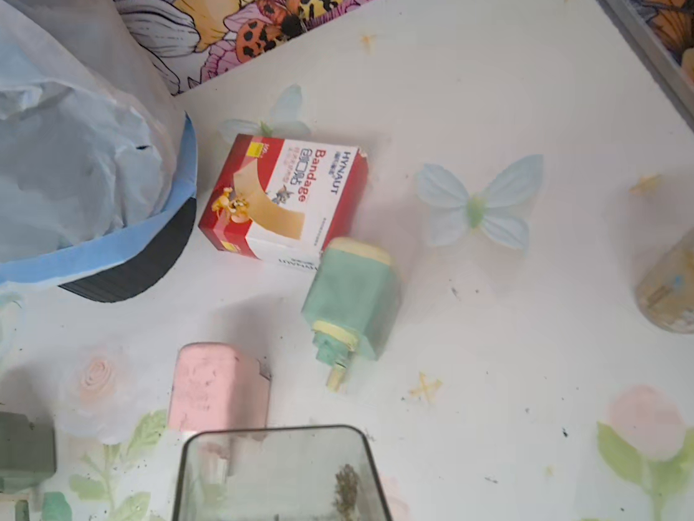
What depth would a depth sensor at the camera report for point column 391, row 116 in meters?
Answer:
0.457 meters
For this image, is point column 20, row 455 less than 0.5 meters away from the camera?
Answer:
Yes
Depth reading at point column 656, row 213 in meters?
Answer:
0.367 meters
